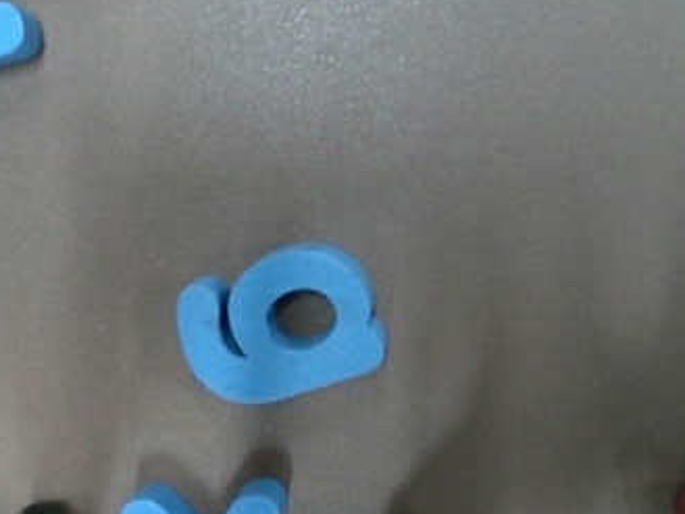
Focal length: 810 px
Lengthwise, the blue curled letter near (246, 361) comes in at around 33 mm.
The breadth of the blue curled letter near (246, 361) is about 23 mm.
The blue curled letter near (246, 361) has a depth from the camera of 135 mm.
